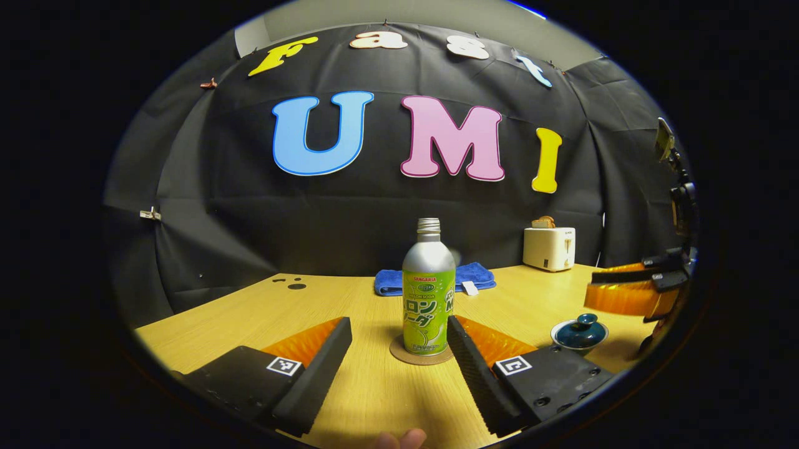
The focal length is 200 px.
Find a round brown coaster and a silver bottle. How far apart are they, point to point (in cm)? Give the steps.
Round brown coaster: at (421, 357), depth ≈ 19.8 cm
Silver bottle: at (428, 293), depth ≈ 19.8 cm
Offset in the image plane ≈ 10.1 cm
Depth offset = 19.8 − 19.8 = 0.0 cm
Total distance = √(offset in the image plane² + depth offset²) = √(10.1² + 0.0²) = 10.1 cm
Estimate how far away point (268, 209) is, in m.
0.51
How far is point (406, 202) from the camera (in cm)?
57.3
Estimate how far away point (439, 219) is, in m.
0.60
